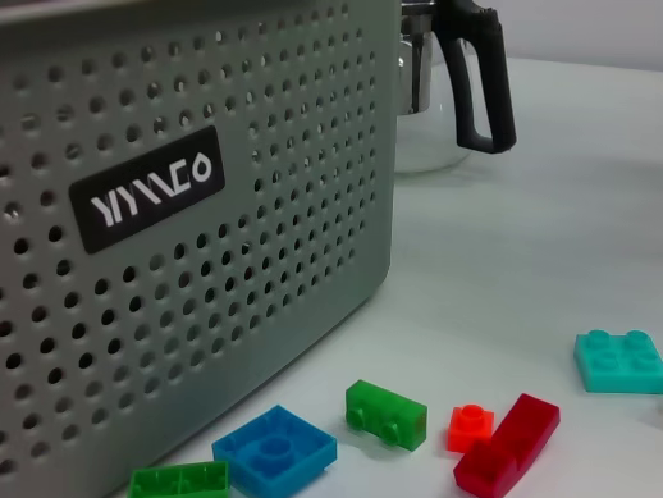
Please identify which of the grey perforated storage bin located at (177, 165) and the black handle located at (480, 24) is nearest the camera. grey perforated storage bin
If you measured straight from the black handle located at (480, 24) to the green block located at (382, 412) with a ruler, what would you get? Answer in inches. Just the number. 12
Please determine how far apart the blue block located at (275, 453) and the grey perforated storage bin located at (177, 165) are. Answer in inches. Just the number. 4
